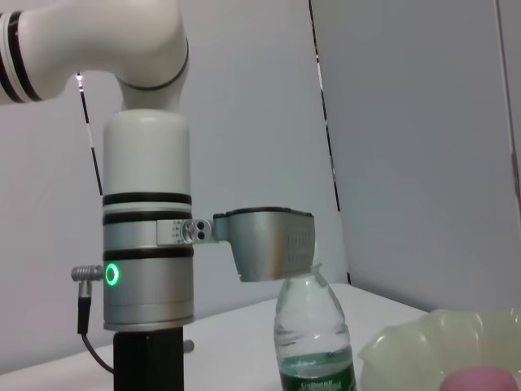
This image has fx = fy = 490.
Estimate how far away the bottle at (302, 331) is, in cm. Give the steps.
True span ≈ 5.7 cm
Edge pixels: (274, 336), (347, 325)
Span in pixels = √((347 - 274)² + (336 - 325)²) = 74 px
Distance = focal length · true span / span in pixels = 490 · 5.7 / 74 = 37.7 cm
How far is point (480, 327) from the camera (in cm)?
51.6
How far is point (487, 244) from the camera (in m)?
0.588
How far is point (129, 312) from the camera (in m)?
0.311
